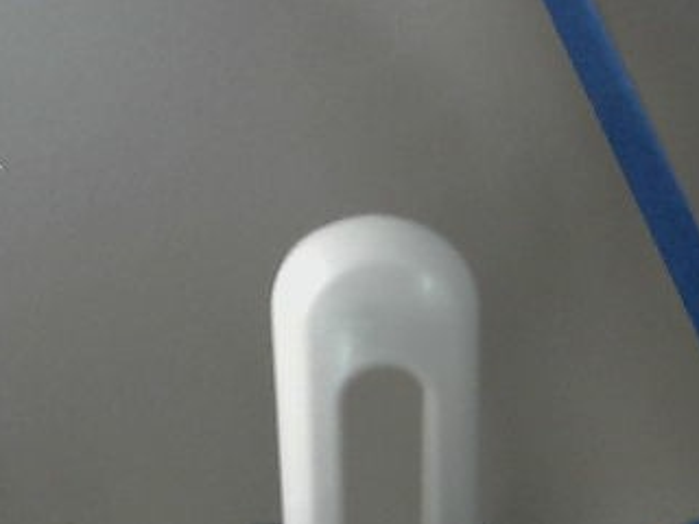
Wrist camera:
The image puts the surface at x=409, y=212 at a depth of 252 mm.
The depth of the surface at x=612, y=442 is 235 mm.
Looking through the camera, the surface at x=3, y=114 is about 279 mm away.
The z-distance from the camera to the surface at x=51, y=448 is 261 mm.
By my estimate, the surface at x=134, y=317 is 262 mm from the camera.
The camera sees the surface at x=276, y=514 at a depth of 247 mm.
